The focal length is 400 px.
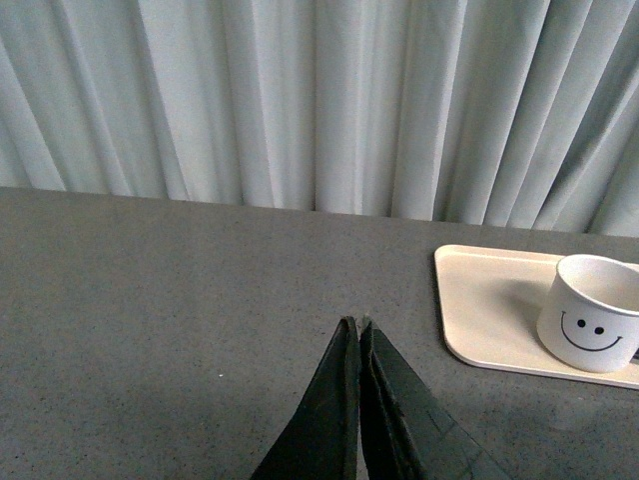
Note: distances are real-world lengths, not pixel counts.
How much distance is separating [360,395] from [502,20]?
555 mm

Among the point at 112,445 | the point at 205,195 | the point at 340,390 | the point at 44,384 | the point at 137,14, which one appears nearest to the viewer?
the point at 340,390

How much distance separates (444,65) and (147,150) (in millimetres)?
498

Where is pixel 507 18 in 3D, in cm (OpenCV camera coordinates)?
(23.1, -27.8, 48.3)

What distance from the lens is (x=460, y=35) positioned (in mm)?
513

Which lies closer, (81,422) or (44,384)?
(81,422)

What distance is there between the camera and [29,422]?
337mm

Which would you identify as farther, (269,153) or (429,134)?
(269,153)

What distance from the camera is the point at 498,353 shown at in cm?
40.9

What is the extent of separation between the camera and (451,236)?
62.4 centimetres

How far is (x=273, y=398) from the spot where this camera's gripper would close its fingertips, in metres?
0.289

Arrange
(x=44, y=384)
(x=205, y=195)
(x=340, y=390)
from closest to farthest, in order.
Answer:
(x=340, y=390) → (x=44, y=384) → (x=205, y=195)

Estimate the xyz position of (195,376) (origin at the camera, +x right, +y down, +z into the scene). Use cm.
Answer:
(-11.9, 12.5, 38.2)

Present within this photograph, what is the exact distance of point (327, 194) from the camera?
670mm

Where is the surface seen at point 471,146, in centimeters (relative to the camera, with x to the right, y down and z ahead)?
(23.0, -15.0, 59.9)

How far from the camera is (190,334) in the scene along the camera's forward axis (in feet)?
1.413

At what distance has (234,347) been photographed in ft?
1.358

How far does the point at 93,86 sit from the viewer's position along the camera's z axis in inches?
24.05

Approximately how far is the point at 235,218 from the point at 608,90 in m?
0.563

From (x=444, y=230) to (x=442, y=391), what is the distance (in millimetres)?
326

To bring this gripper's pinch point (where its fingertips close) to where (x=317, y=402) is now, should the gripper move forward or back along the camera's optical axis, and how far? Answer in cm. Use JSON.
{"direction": "back", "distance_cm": 3.3}

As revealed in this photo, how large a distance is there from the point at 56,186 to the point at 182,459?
646 millimetres

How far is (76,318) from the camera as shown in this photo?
450 mm

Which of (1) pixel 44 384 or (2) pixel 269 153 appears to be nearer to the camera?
(1) pixel 44 384

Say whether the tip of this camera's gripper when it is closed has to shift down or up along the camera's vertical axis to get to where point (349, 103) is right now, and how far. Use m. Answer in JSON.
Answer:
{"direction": "up", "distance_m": 0.227}

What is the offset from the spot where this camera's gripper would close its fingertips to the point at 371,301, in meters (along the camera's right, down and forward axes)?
(0.055, 0.046, 0.380)

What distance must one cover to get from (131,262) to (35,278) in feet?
0.385
